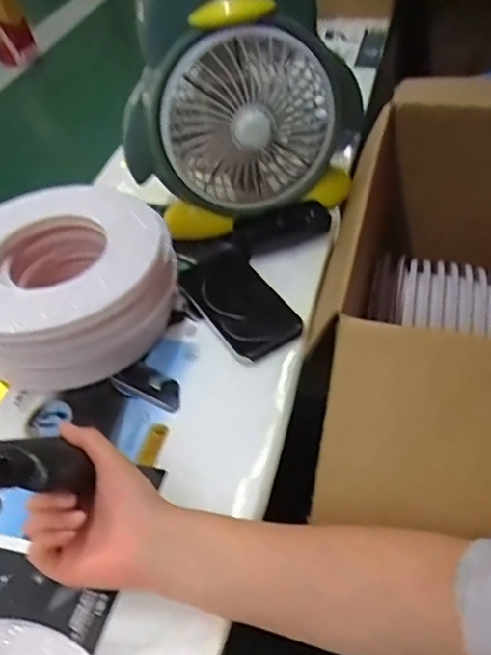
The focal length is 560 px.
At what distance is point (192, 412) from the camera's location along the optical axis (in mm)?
511

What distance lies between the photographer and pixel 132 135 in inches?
24.27

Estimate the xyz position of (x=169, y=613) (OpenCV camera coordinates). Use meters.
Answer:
(-0.053, 0.202, 0.396)

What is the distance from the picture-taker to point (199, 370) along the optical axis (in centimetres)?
54.3

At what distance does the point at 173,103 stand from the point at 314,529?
43.3cm

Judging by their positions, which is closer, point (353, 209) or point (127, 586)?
point (127, 586)

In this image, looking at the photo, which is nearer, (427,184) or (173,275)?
(173,275)

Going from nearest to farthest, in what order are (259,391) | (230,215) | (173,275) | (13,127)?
1. (259,391)
2. (173,275)
3. (230,215)
4. (13,127)

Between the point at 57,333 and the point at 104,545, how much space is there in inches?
6.90

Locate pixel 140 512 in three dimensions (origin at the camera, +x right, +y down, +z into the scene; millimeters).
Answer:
(-72, 129, 394)

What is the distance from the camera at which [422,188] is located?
1016 millimetres

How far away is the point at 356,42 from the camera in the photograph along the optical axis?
1059 mm

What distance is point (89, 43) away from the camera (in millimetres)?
1108

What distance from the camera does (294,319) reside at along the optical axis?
573 millimetres

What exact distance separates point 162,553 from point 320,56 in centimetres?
48.3

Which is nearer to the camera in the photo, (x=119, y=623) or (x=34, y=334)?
(x=119, y=623)

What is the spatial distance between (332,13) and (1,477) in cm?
96.7

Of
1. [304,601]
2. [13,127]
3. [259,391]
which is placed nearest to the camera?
[304,601]

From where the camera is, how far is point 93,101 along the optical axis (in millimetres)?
1203

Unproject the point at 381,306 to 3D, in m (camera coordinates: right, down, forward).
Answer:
(0.221, -0.034, 0.897)

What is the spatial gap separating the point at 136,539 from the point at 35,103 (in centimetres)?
104.1

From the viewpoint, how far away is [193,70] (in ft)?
1.857

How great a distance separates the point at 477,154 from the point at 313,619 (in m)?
0.745
